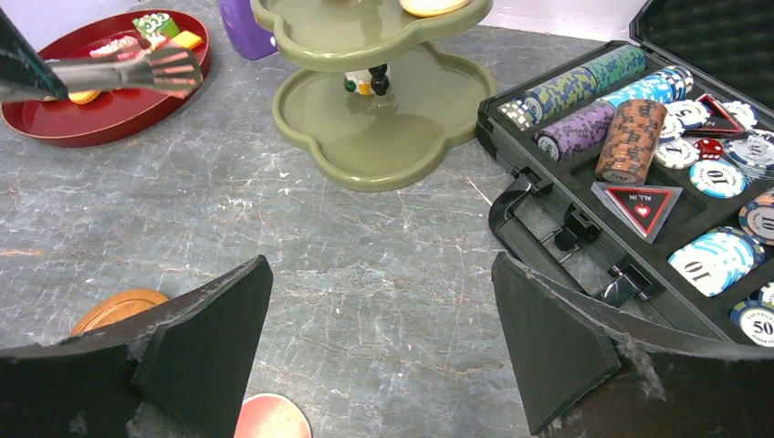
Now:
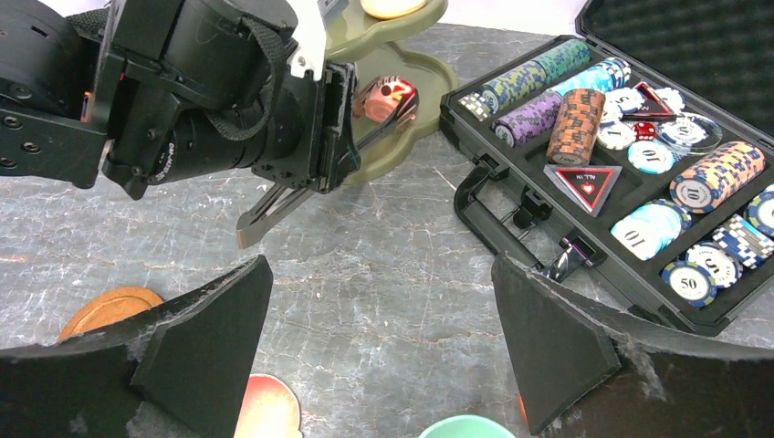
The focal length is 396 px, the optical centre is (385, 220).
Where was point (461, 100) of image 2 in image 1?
[501, 107]
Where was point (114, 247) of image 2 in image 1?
[130, 246]
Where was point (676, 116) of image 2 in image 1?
[748, 133]
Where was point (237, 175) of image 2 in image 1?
[260, 177]
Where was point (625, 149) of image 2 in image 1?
[687, 168]
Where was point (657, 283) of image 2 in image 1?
[722, 321]
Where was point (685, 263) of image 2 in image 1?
[758, 303]
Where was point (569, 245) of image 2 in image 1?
[619, 274]
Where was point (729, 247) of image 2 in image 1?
out of view
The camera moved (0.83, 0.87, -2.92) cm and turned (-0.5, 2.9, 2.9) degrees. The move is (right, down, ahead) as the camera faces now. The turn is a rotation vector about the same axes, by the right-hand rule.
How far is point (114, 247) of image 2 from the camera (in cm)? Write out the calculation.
Match in image 1: (130, 246)
Lens distortion: small
Without the rotation = (130, 246) rotated by (0.5, -2.9, -2.9) degrees = (103, 257)
Disparity in x = 103 − 114 = -11 px
Pixels from centre = 103 − 385 = -282 px
Depth = (focal length × move right − pixels from centre × move ahead) ÷ disparity = (396 × 0.83 − (-282) × (-2.92)) ÷ (-11) = (328.68 − 823.44) ÷ (-11) = -494.76 ÷ (-11) = 45.0 cm
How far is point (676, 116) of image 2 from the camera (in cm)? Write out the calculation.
Match in image 1: (748, 133)
Lens distortion: small
Without the rotation = (748, 133) rotated by (0.5, -2.9, -2.9) degrees = (709, 116)
Disparity in x = 709 − 676 = 33 px
Pixels from centre = 709 − 385 = 324 px
Depth = (focal length × move right − pixels from centre × move ahead) ÷ disparity = (396 × 0.83 − 324 × (-2.92)) ÷ 33 = (328.68 − (-946.08)) ÷ 33 = 1274.76 ÷ 33 = 38.6 cm
